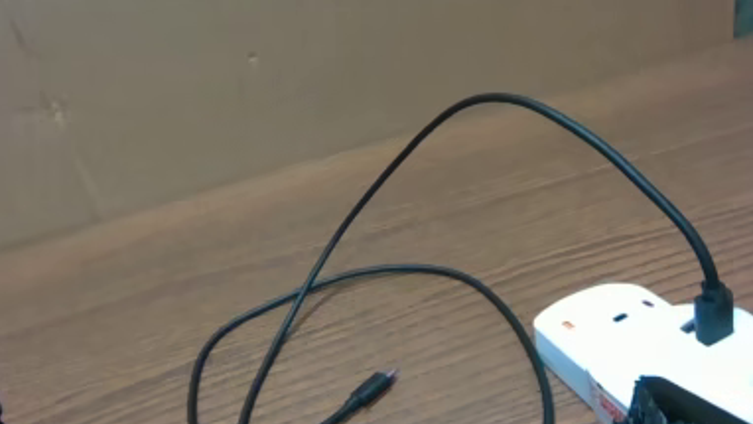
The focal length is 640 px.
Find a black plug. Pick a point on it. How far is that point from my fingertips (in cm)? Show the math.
Where the fingertips would meet: at (316, 409), depth ≈ 9.5 cm
Black plug: at (714, 302), depth ≈ 25.7 cm
Ahead = object depth − fingertip depth = 25.7 − 9.5 = 16.2 cm
Right of the fingertips ≈ 16.1 cm
Down from the fingertips ≈ 1.7 cm
Straight-line distance = √(ahead² + right² + down²) = √(16.2² + 16.1² + 1.7²) = 22.9 cm
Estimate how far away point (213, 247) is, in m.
0.54
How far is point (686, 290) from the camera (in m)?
0.35
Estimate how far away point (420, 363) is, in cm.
35.6
